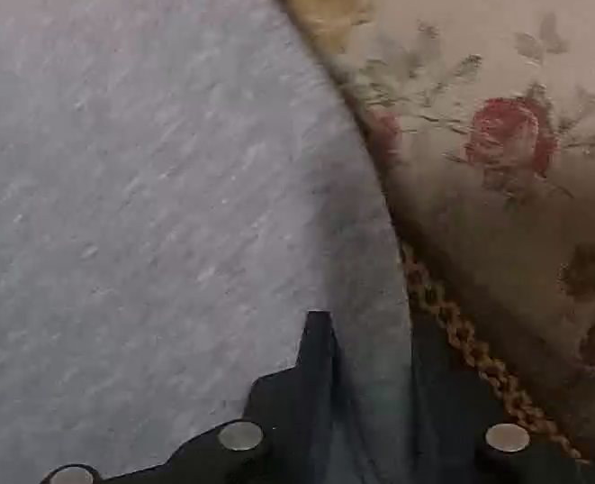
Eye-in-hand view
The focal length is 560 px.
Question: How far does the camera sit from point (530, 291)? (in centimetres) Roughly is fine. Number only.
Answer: 14

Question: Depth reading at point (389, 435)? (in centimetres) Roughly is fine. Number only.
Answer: 12

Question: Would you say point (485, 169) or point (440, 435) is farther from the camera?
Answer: point (485, 169)

